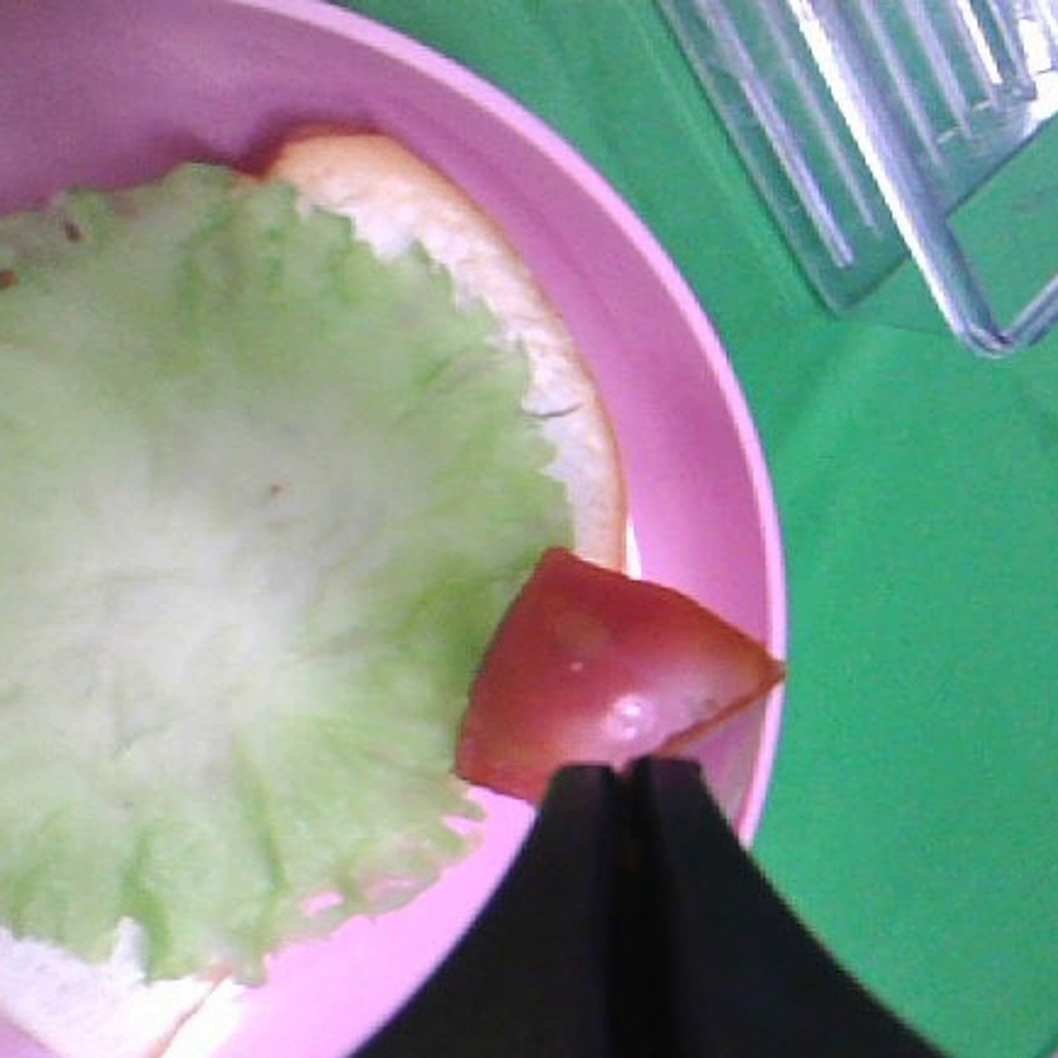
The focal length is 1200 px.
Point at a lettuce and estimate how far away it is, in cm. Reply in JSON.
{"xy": [162, 564], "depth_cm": 17.3}
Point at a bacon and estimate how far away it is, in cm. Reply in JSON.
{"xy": [598, 674], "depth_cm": 17.1}
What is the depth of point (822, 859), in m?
0.281
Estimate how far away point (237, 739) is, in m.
0.182
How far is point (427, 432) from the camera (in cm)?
18.9
